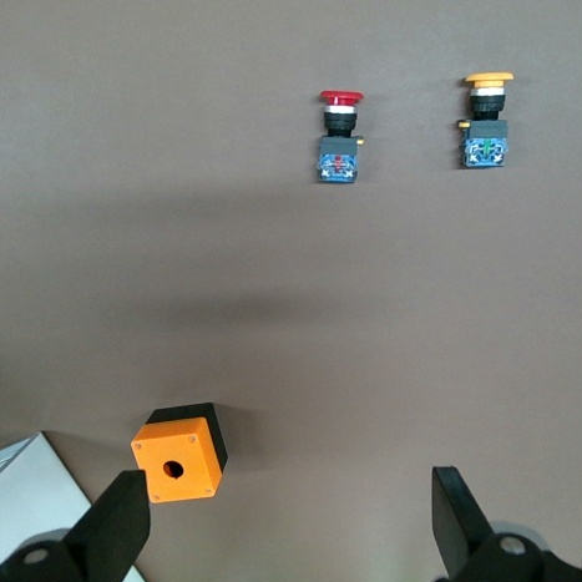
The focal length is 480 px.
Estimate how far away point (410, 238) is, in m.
0.475
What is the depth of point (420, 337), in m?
0.506
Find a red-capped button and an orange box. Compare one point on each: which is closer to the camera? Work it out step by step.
Red-capped button: at (340, 135), depth ≈ 42.7 cm
Orange box: at (176, 456), depth ≈ 49.3 cm
Depths: 42.7 < 49.3
Closer to the camera: red-capped button
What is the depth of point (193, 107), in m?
0.446
